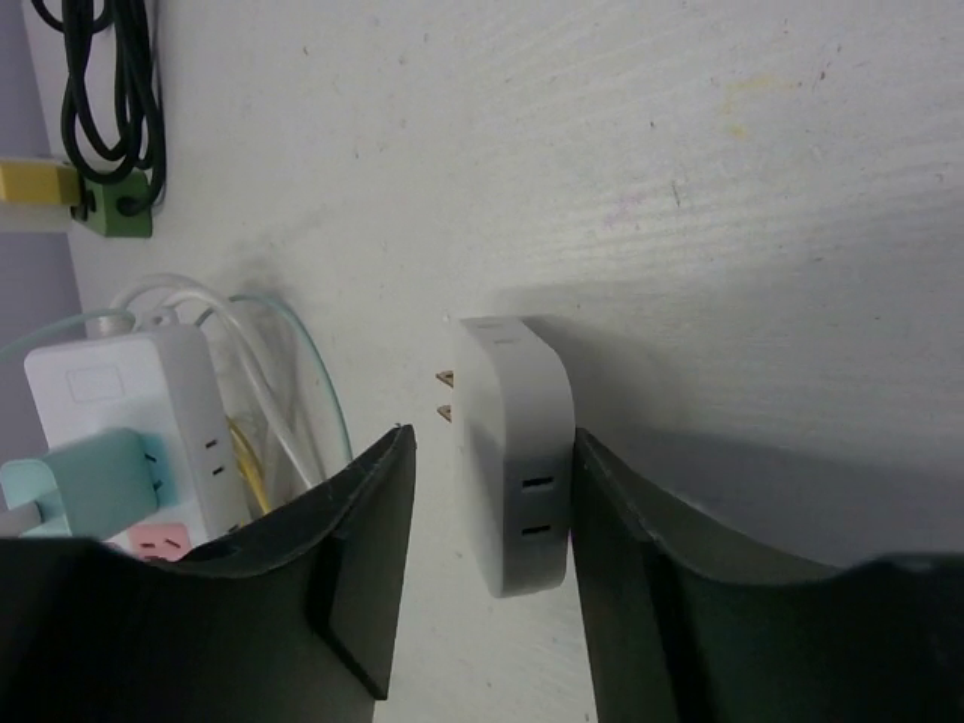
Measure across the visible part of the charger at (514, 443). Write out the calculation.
Real size ≈ 6.9 cm
Endpoints: (487, 318), (547, 588)
Size in the image = √((547 − 487)² + (588 − 318)²) = 277 px
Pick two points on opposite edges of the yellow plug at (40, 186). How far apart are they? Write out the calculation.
Real size ≈ 2.9 cm
Endpoints: (40, 160), (40, 204)
Size in the image = 204 − 160 = 44 px
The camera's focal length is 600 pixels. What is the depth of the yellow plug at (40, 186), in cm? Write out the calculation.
Depth = focal length × real size / size in the image = 600 × 2.9 / 44 = 39.5 cm
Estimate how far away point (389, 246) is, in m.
0.213
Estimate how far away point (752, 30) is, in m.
0.114
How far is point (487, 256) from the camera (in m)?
0.178
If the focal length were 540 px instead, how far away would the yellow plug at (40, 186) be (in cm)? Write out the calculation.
Depth = focal length × real size / size in the image = 540 × 2.9 / 44 = 35.6 cm
